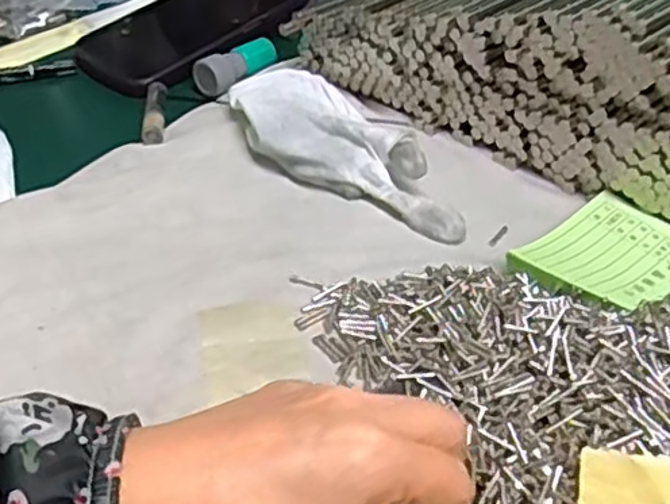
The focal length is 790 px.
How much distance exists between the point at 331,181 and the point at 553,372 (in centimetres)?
16.7

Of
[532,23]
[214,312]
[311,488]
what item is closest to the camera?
[311,488]

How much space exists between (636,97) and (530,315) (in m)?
0.135

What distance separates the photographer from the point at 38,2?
57.2 centimetres

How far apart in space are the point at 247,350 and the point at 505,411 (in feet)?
0.380

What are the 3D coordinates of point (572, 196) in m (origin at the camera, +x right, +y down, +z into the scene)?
(0.138, -0.032, 0.457)

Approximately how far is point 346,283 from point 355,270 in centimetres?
1.2

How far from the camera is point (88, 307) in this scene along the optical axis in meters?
0.373

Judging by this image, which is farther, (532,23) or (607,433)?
(532,23)

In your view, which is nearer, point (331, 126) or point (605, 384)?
point (605, 384)

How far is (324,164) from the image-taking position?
43.7 centimetres

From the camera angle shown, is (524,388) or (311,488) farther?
(524,388)

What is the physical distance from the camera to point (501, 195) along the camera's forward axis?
1.493 ft

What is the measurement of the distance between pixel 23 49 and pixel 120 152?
160 mm

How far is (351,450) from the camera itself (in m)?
0.241

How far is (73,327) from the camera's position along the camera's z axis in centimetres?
36.3

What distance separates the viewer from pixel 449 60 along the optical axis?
1.522 feet

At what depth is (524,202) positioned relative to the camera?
45.3 centimetres

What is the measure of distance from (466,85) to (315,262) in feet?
0.499

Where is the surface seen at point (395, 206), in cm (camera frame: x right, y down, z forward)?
(3.3, -2.5, 42.7)

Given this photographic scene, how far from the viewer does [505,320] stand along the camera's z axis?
0.351 metres

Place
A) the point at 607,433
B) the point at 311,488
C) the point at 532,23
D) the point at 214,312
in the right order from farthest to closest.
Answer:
the point at 532,23 → the point at 214,312 → the point at 607,433 → the point at 311,488

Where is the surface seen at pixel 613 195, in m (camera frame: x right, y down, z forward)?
(0.155, -0.032, 0.439)
